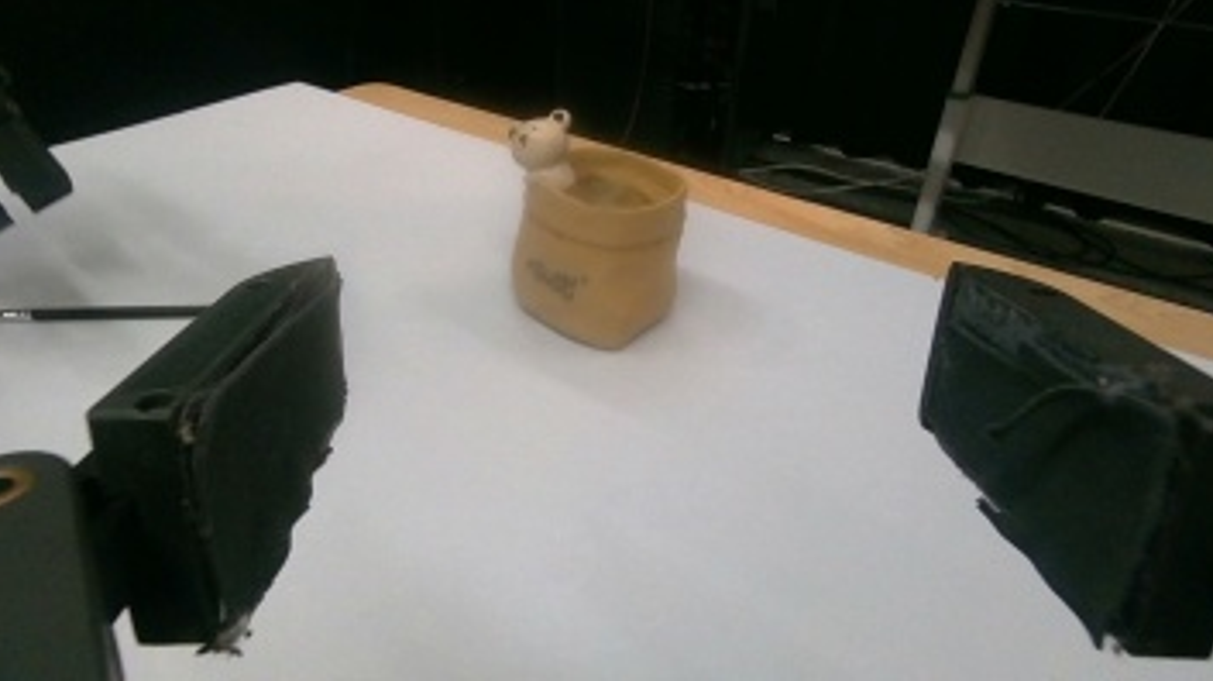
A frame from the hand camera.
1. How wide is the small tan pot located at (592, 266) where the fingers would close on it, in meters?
Just about 0.08 meters.
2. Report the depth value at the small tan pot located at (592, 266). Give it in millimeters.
It's about 342 millimeters away.
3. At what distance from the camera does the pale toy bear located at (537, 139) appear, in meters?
I'd say 0.34 meters.
